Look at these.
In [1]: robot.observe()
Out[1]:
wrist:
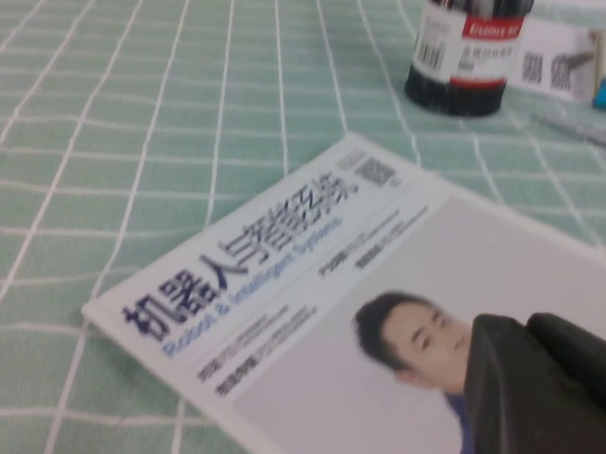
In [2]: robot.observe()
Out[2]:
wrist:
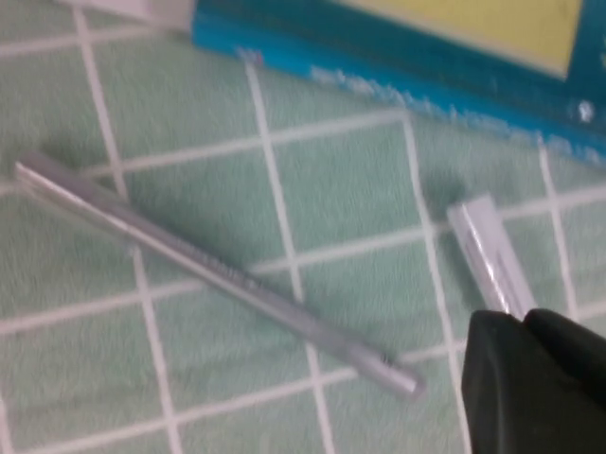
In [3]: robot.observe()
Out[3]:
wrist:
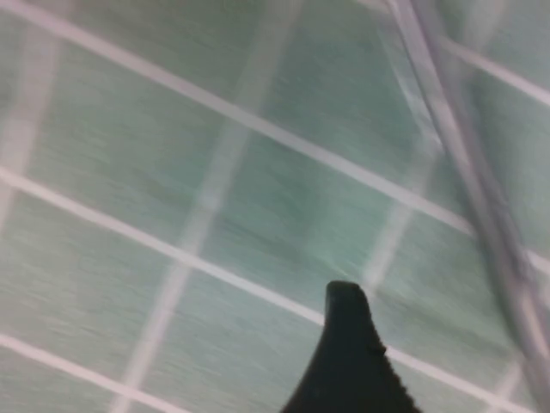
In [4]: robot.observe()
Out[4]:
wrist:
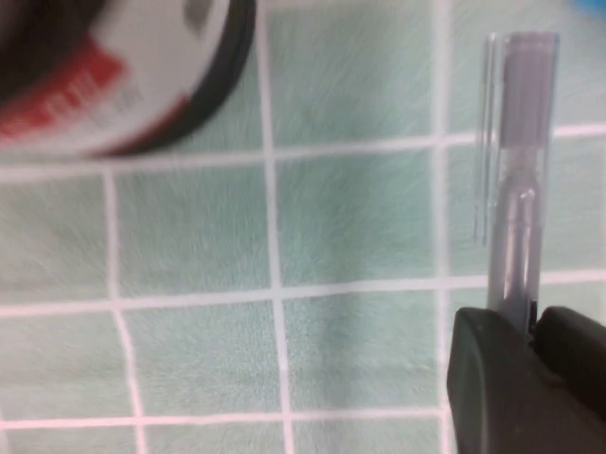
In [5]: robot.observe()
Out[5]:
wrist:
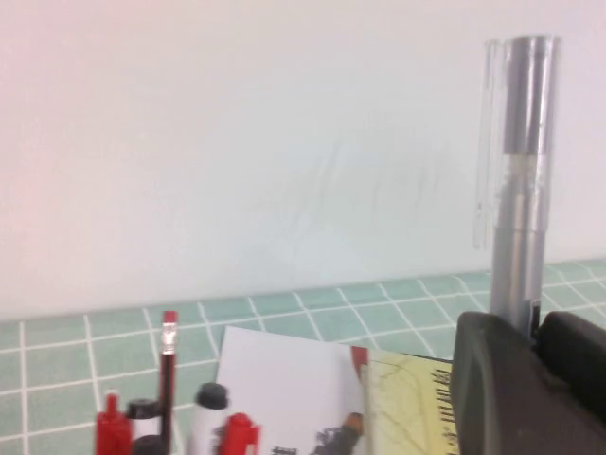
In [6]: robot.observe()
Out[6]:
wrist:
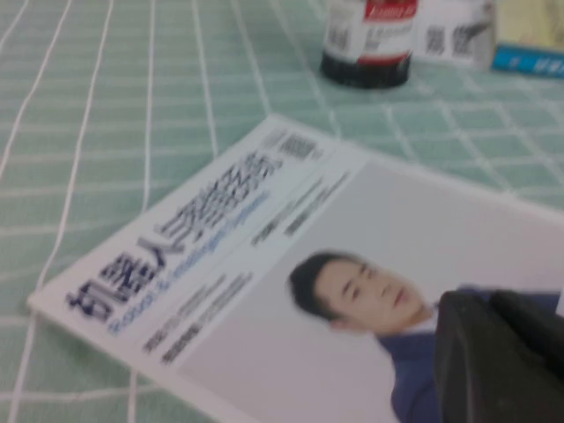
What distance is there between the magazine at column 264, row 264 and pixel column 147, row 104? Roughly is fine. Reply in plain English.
It comes to 232 mm.

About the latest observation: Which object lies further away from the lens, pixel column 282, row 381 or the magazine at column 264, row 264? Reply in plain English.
The magazine at column 264, row 264 is the farther one.

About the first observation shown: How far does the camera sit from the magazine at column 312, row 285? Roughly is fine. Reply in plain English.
Approximately 291 mm.

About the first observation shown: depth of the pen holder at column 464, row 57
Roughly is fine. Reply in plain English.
454 mm.

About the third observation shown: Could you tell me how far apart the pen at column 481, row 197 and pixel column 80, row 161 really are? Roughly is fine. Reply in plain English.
118 mm or so.

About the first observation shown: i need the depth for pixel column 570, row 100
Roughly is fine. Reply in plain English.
Somewhere near 526 mm.

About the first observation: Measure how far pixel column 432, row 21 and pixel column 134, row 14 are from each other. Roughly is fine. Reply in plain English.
Best guess: 327 mm.

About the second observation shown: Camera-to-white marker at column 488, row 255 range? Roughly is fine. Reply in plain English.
The camera is 213 mm from the white marker at column 488, row 255.

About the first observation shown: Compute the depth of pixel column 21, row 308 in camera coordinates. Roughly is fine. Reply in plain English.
Roughly 281 mm.

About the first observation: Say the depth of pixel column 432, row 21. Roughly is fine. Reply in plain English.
457 mm, roughly.

